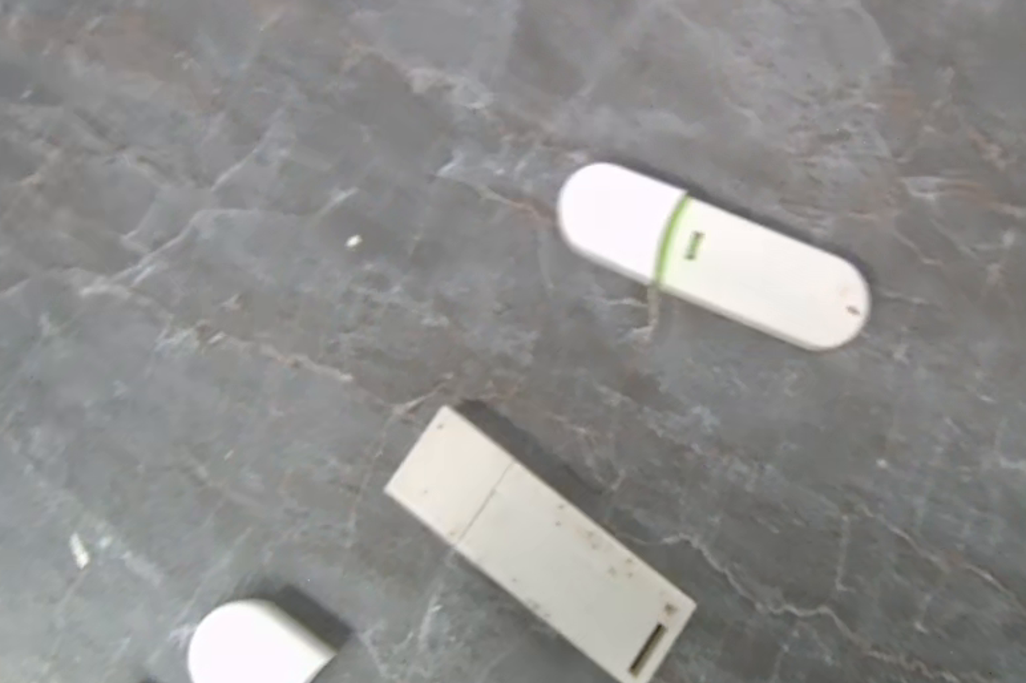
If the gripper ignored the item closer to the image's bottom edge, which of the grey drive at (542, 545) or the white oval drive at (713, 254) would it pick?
the white oval drive
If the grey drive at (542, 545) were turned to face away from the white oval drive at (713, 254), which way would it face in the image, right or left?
left
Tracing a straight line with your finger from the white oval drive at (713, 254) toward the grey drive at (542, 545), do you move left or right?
left
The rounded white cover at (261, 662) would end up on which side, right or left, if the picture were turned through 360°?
left
